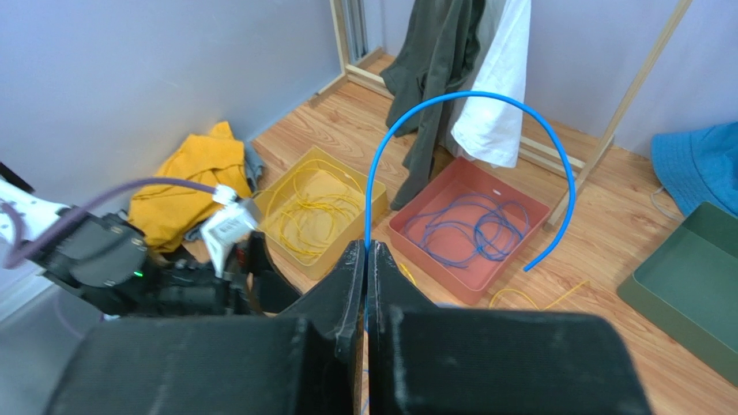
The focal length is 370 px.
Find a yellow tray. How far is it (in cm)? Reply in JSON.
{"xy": [316, 172], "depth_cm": 76.7}
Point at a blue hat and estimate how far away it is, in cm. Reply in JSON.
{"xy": [693, 154], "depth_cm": 60.5}
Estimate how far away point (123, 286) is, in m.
0.31
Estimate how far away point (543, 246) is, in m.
0.63
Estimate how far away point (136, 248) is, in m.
0.32
